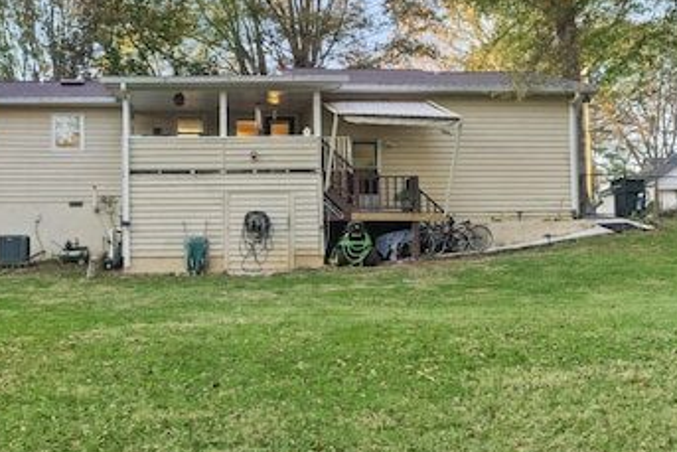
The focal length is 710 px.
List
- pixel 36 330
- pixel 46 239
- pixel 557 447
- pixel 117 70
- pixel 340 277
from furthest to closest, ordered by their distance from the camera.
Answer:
pixel 117 70
pixel 46 239
pixel 340 277
pixel 36 330
pixel 557 447

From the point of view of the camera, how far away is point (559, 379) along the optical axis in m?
5.11

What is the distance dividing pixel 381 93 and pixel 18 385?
12.3 meters

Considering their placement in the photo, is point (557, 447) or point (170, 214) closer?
point (557, 447)

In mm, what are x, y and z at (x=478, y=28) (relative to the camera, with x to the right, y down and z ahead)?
(4376, -6280, 23283)

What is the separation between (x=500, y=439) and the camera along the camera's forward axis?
389 centimetres

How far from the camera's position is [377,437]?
3897 millimetres

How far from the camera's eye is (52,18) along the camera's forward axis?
73.3 feet

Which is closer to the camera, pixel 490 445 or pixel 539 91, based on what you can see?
pixel 490 445

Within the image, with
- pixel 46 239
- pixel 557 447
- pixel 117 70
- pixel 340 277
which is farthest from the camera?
pixel 117 70

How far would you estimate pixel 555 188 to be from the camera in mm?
17027

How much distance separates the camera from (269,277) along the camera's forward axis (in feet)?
40.7

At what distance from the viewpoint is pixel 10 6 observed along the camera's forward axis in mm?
21832

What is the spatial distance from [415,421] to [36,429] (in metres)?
2.21

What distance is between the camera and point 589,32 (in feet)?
45.5

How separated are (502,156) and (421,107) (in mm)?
2784

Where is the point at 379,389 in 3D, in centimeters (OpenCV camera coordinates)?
(27, 111, 484)

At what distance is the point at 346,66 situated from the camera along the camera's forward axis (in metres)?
24.0

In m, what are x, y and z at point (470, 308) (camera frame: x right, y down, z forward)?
(1.52, 0.98, 8.48)

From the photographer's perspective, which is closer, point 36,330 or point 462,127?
point 36,330

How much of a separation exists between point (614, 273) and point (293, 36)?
14.8 meters

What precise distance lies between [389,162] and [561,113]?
4.13 m

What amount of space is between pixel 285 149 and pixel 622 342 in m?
8.55
